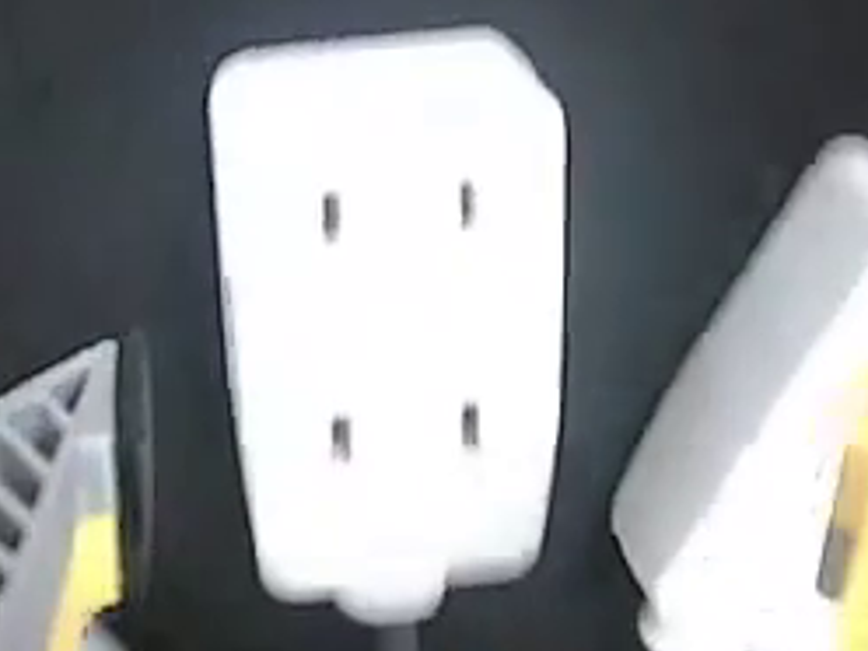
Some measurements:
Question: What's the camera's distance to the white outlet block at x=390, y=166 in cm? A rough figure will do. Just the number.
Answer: 14

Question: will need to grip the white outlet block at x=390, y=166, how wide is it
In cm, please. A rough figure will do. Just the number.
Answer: 3

